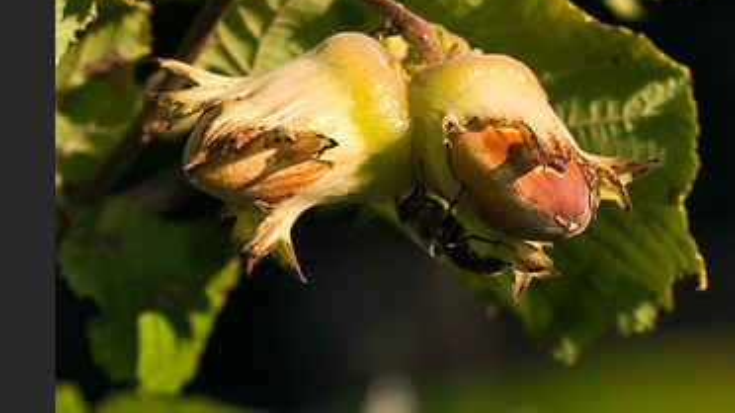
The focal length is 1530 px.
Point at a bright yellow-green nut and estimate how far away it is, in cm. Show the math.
Pixel: (297, 135)
Edge pixels: (184, 155), (408, 115)
Apparent size = sqrt((408 - 184)^2 + (155 - 115)^2) = 228 px
True size ≈ 2.1 cm
Distance from the camera = focal length * true size / apparent size = 1530 * 2.1 / 228 = 14.1 cm
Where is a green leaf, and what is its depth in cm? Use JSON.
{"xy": [579, 91], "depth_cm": 17.1}
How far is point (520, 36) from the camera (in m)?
0.169
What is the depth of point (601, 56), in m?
0.169
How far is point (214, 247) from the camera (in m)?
0.199
